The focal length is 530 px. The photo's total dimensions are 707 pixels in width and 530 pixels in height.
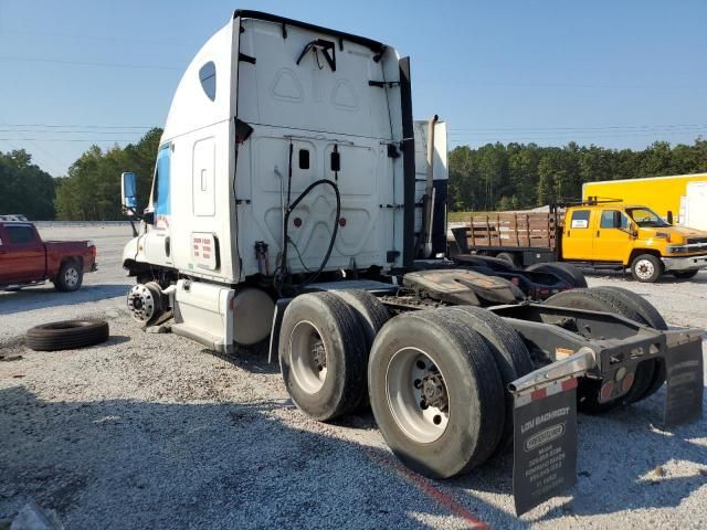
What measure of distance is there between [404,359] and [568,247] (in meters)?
13.2

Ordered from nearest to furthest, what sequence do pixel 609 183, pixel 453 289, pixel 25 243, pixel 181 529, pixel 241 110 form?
1. pixel 181 529
2. pixel 453 289
3. pixel 241 110
4. pixel 25 243
5. pixel 609 183

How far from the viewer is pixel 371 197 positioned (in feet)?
20.9

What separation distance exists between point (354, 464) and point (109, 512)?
61.5 inches

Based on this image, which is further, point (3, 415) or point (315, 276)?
point (315, 276)

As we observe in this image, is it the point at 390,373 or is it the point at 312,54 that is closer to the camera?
the point at 390,373

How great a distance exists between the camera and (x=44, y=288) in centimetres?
1455

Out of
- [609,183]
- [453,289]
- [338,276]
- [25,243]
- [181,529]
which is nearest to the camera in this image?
[181,529]

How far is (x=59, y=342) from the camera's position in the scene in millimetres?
7176

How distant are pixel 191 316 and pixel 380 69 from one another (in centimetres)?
376

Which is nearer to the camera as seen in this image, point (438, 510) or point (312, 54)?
point (438, 510)

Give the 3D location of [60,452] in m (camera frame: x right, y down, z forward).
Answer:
(-2.22, 1.41, 3.98)

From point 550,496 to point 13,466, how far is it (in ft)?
11.9

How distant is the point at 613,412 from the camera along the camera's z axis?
15.0 feet

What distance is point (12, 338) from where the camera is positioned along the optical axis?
8102mm

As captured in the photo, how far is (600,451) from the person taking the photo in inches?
153

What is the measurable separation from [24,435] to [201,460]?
1660 mm

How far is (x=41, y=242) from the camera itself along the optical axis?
13102 millimetres

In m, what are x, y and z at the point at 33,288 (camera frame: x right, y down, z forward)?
(-8.89, 0.66, 14.66)

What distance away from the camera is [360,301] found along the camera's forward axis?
14.5 ft

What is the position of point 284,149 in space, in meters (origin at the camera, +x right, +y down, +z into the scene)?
(-0.75, -1.25, 5.72)

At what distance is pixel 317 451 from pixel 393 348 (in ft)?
3.30

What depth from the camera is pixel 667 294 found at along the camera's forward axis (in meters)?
11.8
